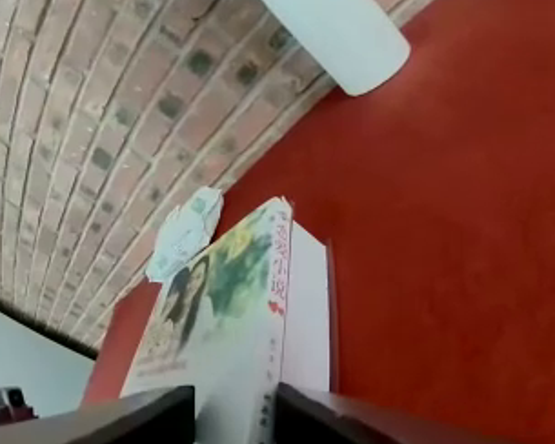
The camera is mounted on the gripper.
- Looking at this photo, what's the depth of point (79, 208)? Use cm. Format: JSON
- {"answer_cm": 53.0}
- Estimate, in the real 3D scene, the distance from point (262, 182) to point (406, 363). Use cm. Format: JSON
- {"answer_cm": 30.3}
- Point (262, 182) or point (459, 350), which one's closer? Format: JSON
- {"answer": "point (459, 350)"}
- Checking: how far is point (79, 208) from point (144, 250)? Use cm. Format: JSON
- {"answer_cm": 18.4}
